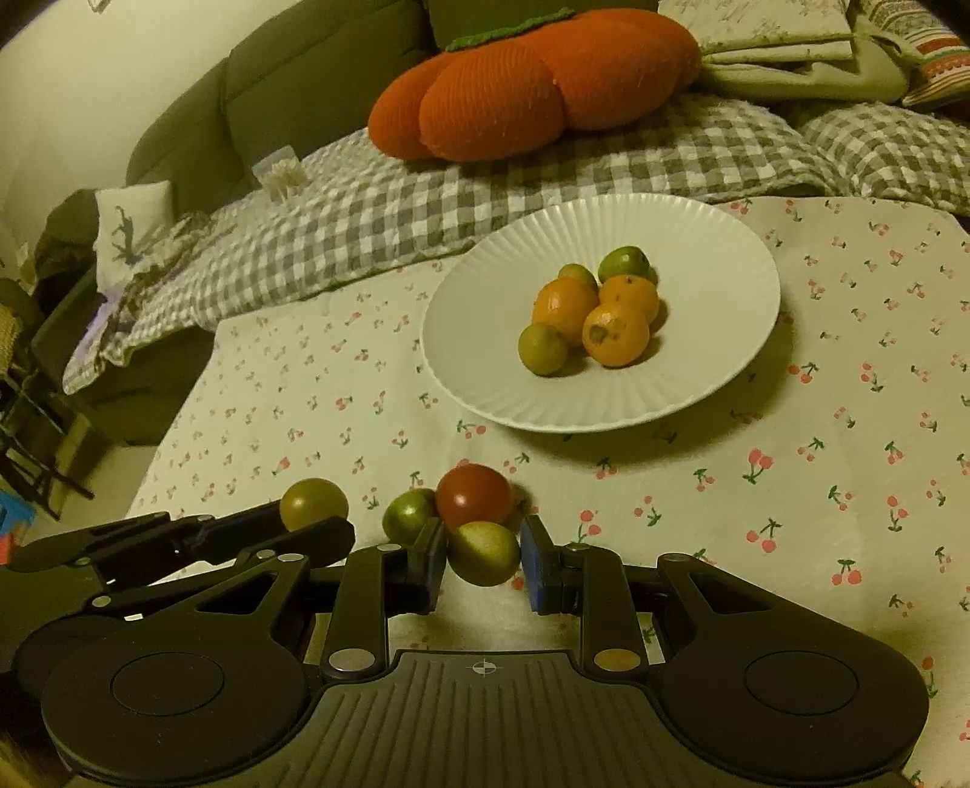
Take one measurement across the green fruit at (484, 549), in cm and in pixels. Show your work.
True size: about 1.9 cm
Edge pixels: (484, 521), (484, 586)
Apparent size = 586 - 521 = 65 px
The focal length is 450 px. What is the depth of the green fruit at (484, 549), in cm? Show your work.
Depth = focal length * true size / apparent size = 450 * 1.9 / 65 = 13.2 cm
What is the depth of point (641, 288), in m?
0.235
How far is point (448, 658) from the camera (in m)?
0.058
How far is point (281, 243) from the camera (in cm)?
44.9
